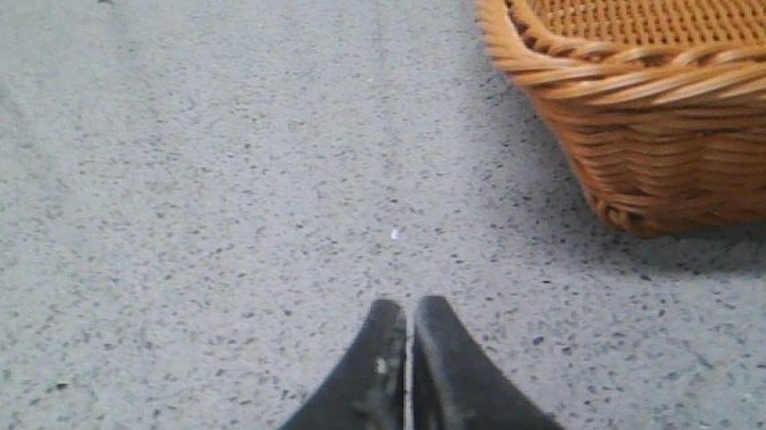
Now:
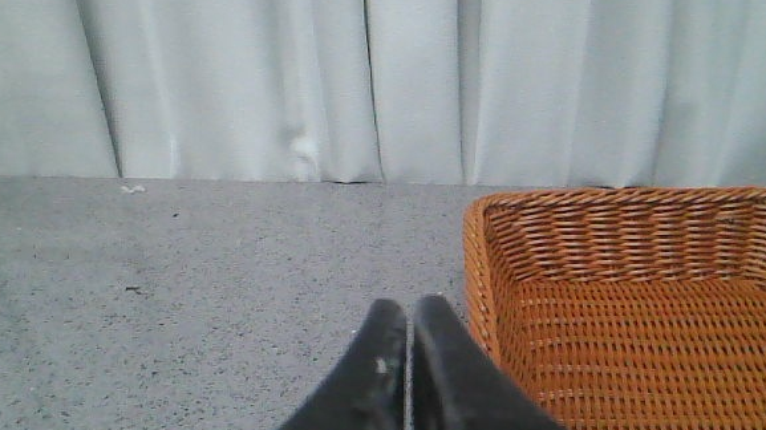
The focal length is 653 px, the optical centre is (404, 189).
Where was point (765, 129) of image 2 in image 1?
out of view
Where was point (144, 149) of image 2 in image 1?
out of view
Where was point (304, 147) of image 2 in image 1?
out of view
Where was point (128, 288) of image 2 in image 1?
[99, 2]
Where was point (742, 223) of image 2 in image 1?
out of view
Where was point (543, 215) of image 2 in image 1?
out of view
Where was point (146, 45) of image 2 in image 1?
out of view
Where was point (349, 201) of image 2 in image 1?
out of view
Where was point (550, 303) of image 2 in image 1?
out of view
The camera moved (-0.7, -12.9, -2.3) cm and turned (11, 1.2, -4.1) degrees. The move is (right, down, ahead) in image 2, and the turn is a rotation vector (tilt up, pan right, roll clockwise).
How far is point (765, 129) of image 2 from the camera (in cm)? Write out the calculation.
In image 1: out of view, so can't triangulate
Estimated depth: about 57.4 cm
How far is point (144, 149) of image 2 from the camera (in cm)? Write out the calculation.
In image 1: out of view, so can't triangulate
Estimated depth: about 68.3 cm
